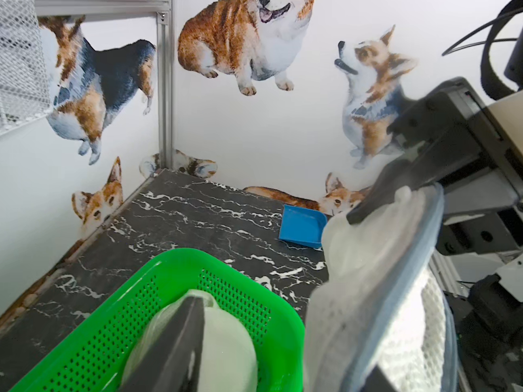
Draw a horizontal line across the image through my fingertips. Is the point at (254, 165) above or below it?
above
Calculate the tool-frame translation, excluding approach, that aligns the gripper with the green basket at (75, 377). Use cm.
22.0 cm to the left and 27.9 cm down
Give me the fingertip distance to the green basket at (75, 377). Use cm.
37.3 cm
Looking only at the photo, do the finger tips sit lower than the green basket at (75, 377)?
no
